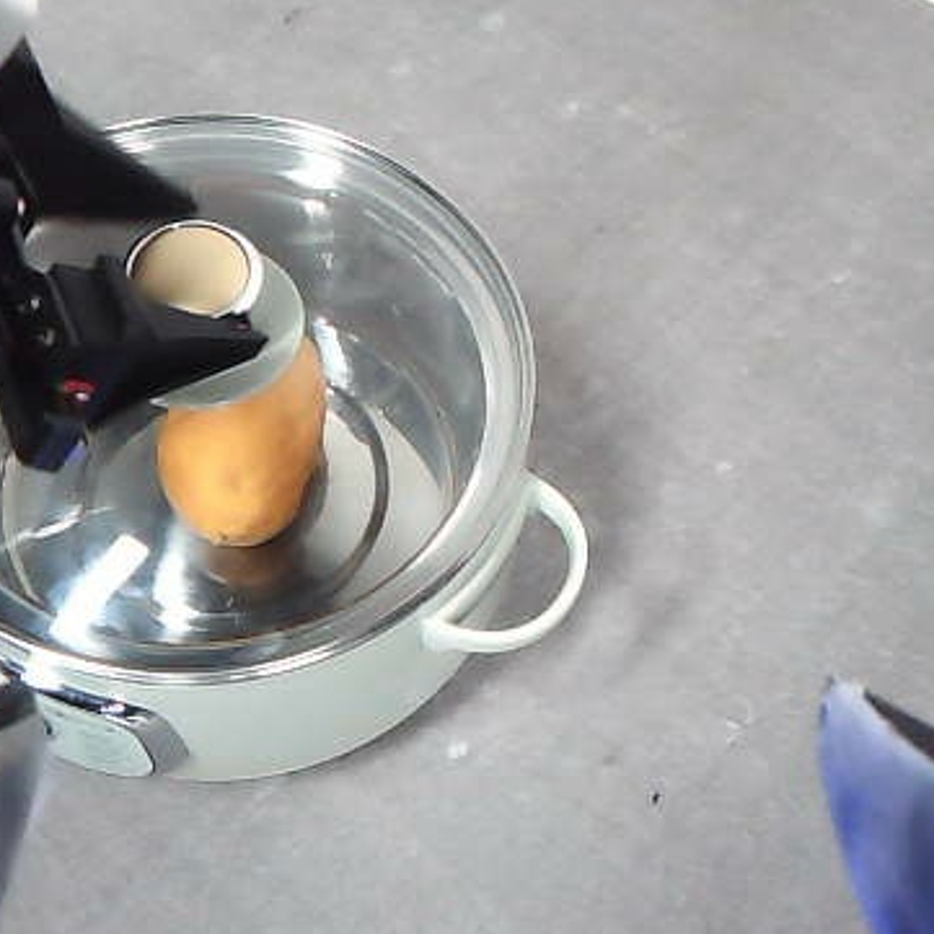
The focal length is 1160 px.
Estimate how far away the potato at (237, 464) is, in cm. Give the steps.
True span: about 6.9 cm
Edges: (169, 501), (322, 420)
Span in the image = sqrt((322 - 169)^2 + (501 - 420)^2) = 173 px
Distance from the camera = focal length * true span / span in the image = 1160 * 6.9 / 173 = 46.3 cm
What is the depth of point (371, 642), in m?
0.388
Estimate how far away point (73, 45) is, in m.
0.687
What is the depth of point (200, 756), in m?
0.429
